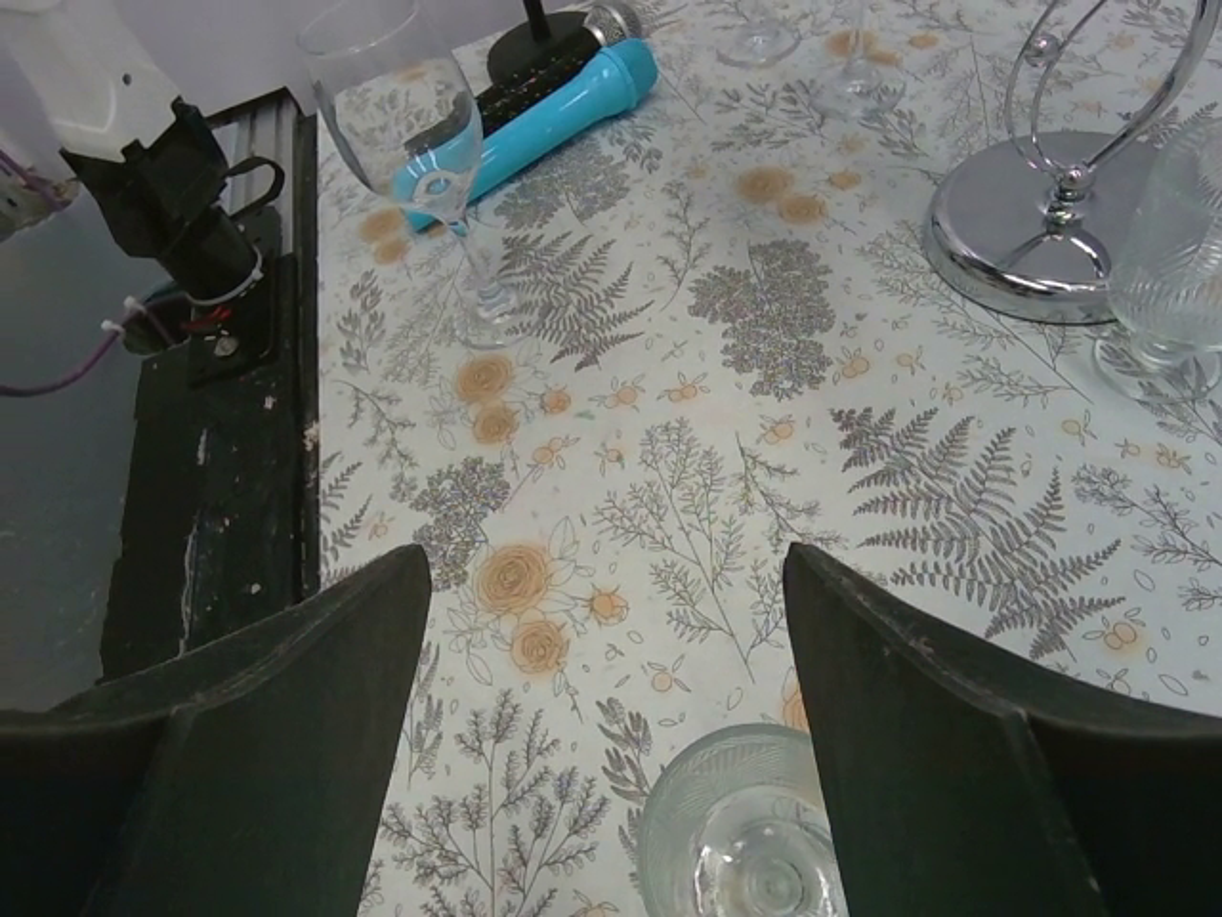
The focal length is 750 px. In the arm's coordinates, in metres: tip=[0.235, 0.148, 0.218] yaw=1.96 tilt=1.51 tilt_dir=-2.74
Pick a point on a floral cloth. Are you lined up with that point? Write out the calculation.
Floral cloth: pixel (745, 377)
Going straight down, the gripper lands at: (712, 798)
Offset right in the picture ~ 0.035 m
Offset up in the picture ~ 0.223 m
Picture right, in the arm's axes = (cos(yaw), sin(yaw)) = (cos(1.96), sin(1.96)) = (-0.379, 0.925)
Picture up, in the arm's axes = (-sin(yaw), cos(yaw)) = (-0.925, -0.379)
Move = offset right * picture right + offset up * picture up = 0.035 * (-0.379, 0.925) + 0.223 * (-0.925, -0.379) = (-0.220, -0.052) m
Target = tip + move = (0.235, 0.148) + (-0.220, -0.052) = (0.015, 0.096) m
Length of the move = sqrt((-0.220)**2 + (-0.052)**2) = 0.226 m
Lined up (within 0.02 m)? 0.226 >= 0.02, so no
